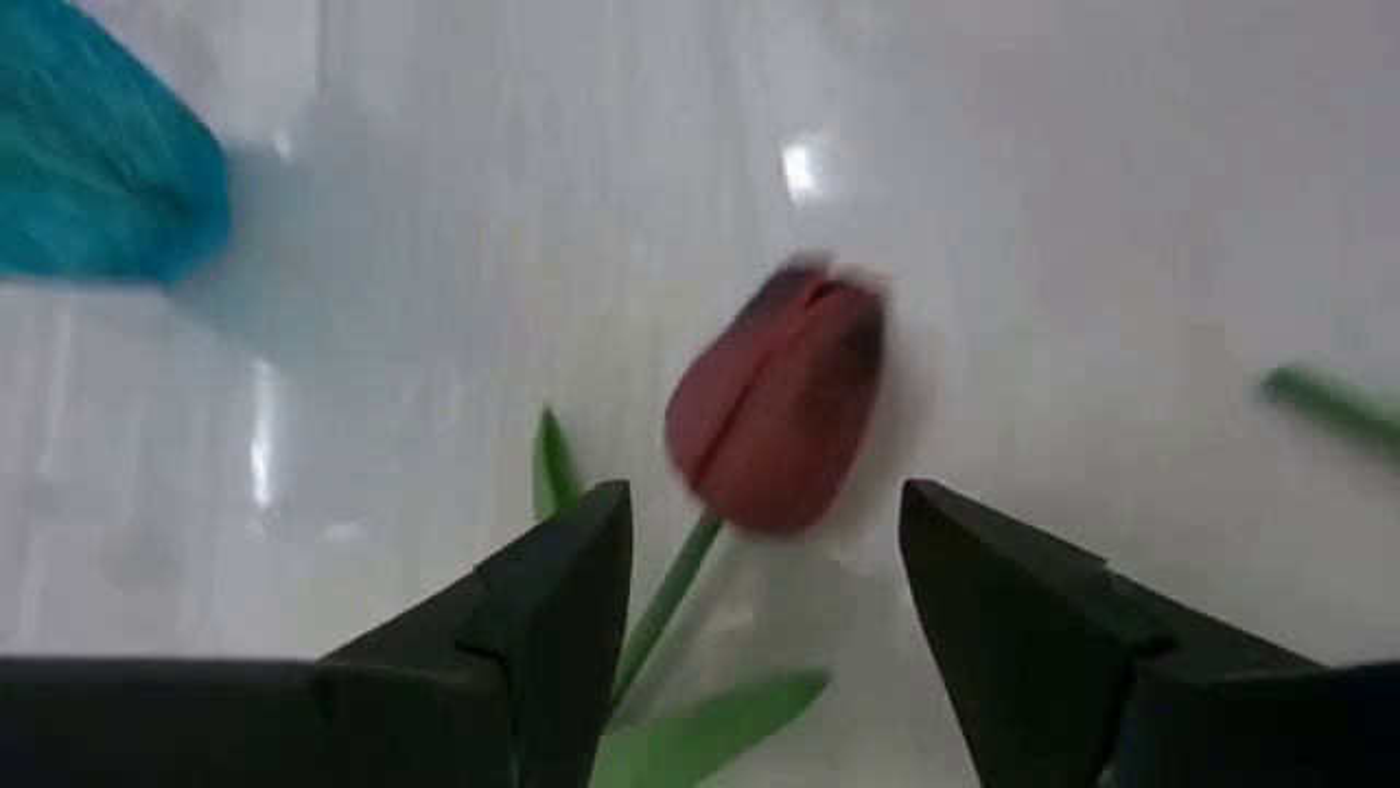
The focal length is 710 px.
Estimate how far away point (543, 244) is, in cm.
17.9
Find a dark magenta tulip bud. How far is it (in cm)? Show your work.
Location: (771, 406)
Edges: (715, 511), (850, 278)
Size in the image = √((850 - 715)² + (511 - 278)²) = 269 px
True size ≈ 4.5 cm
Depth = focal length · true size / size in the image = 710 · 4.5 / 269 = 11.9 cm
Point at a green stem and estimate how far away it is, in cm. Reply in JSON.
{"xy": [639, 644], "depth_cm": 14.5}
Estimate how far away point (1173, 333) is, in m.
0.121
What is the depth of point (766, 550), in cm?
14.1
